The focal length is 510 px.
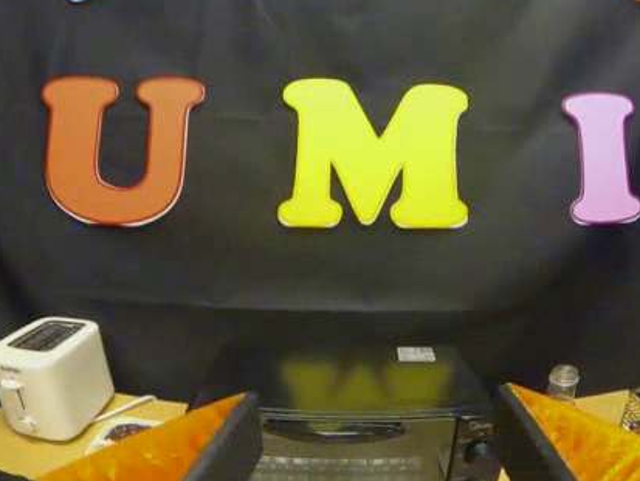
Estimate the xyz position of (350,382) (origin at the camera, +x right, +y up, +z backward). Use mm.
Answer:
(31, -180, -531)

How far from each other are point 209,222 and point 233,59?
1.059ft

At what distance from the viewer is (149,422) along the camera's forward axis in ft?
2.315

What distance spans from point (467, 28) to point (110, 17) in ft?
2.189

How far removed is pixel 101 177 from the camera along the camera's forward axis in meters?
0.810

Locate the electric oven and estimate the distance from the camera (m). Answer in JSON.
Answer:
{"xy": [363, 435], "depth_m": 0.433}

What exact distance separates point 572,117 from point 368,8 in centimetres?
44.2

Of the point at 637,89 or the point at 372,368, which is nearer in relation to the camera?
the point at 372,368

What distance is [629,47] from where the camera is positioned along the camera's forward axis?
77.9cm

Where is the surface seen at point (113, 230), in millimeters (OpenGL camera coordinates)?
(-365, 12, -825)

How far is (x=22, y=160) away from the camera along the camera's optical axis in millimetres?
777

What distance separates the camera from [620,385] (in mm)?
867

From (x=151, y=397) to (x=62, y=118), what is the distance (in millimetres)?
577

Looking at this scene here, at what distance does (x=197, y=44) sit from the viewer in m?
0.798

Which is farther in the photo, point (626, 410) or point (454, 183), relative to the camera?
point (454, 183)

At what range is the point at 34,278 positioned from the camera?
0.812m

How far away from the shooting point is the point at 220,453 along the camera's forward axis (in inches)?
4.64

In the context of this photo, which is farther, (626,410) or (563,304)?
(563,304)
